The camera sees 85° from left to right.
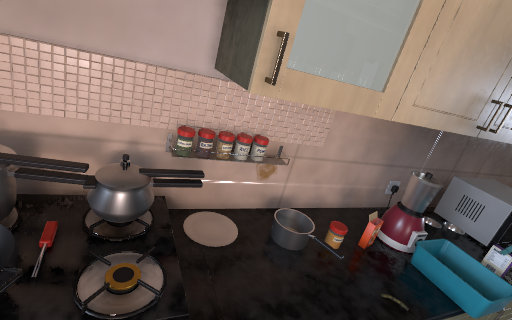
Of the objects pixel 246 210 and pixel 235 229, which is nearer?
pixel 235 229

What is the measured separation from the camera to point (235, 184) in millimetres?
1199

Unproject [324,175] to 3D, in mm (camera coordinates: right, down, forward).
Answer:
(335, 76, 1377)

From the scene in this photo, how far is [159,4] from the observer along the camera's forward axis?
32.27 inches

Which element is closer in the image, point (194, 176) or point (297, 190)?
point (194, 176)

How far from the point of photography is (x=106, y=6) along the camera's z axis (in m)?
0.776

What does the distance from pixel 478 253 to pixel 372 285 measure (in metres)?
0.850

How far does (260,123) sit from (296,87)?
40.2 cm

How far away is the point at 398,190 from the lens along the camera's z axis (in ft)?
5.469

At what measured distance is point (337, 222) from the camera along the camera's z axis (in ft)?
3.900

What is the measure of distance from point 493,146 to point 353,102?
5.408 ft

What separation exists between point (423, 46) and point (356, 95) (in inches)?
9.77

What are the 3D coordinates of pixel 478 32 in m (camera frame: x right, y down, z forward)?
(0.695, -0.398, 0.881)

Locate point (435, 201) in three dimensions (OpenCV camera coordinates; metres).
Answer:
(1.199, 0.277, 1.882)

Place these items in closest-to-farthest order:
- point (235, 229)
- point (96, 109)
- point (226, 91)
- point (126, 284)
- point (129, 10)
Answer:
1. point (126, 284)
2. point (129, 10)
3. point (96, 109)
4. point (226, 91)
5. point (235, 229)

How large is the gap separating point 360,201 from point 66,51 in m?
1.465

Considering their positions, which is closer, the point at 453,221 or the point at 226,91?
the point at 226,91

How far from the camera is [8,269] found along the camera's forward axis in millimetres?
524

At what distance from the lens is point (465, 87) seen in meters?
0.973

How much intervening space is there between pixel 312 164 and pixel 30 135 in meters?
1.053

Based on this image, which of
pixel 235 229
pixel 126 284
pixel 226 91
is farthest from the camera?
pixel 235 229

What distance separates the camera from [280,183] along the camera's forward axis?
1.292m

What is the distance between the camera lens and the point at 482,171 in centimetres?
194.3
